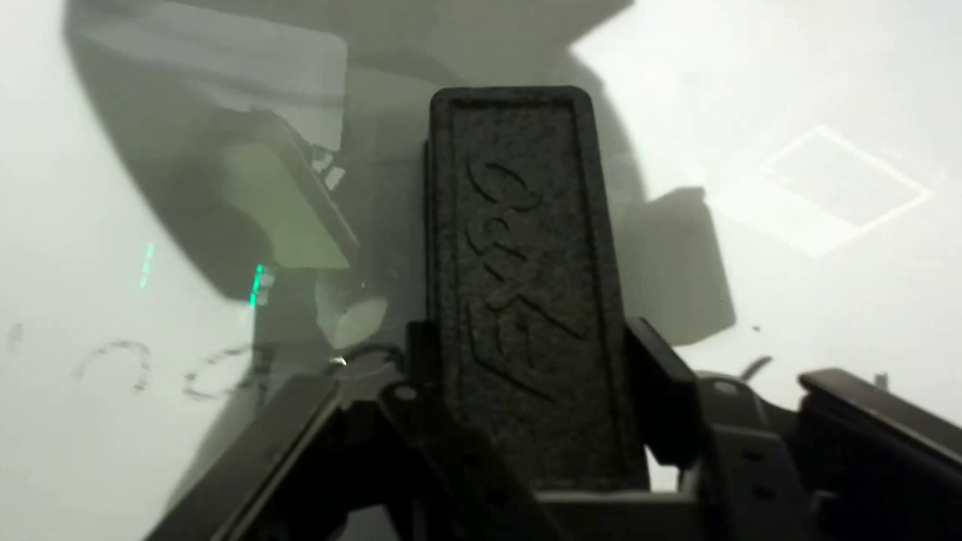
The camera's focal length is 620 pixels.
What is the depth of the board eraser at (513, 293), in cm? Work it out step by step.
Actual span ≈ 4.9 cm
Edges: (428, 306), (617, 278)
Span in the image = sqrt((617 - 428)^2 + (306 - 278)^2) = 191 px
Depth = focal length * actual span / span in the image = 620 * 4.9 / 191 = 15.9 cm
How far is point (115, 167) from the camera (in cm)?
19.6
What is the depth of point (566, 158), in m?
0.172
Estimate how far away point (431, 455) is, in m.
0.096
